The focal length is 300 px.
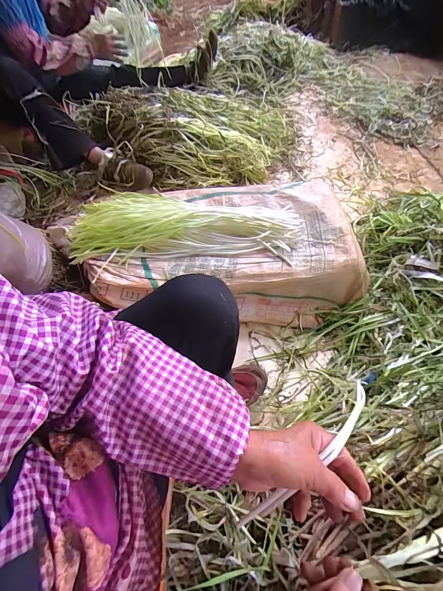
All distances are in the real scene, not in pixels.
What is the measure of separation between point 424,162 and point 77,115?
4.770 ft

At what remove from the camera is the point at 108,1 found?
1.448 m

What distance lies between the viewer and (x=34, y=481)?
0.852 ft

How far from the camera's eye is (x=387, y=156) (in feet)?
3.965

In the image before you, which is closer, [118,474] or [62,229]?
[118,474]

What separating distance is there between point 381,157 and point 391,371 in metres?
0.948

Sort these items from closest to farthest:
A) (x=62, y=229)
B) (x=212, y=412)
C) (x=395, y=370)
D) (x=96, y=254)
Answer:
(x=212, y=412), (x=395, y=370), (x=96, y=254), (x=62, y=229)

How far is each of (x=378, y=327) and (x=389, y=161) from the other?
815 mm

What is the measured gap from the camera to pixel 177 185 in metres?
1.070

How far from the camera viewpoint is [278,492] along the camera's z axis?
287 mm

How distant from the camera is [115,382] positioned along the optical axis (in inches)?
10.93

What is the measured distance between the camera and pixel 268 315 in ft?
2.547

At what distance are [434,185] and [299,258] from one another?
2.606ft

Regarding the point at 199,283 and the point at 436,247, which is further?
the point at 436,247

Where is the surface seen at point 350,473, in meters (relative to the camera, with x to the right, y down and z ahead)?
(0.125, 0.172, 0.287)

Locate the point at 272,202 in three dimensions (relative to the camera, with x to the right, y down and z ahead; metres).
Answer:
(0.146, -0.263, 0.837)

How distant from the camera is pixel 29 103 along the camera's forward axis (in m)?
0.945

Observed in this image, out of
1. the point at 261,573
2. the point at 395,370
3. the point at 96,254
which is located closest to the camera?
the point at 261,573

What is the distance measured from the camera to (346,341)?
0.747 metres

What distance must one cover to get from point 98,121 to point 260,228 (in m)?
0.845

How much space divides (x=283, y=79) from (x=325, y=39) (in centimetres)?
50.4

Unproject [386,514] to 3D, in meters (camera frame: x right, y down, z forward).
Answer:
(0.220, 0.292, 0.395)

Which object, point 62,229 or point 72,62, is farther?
point 72,62
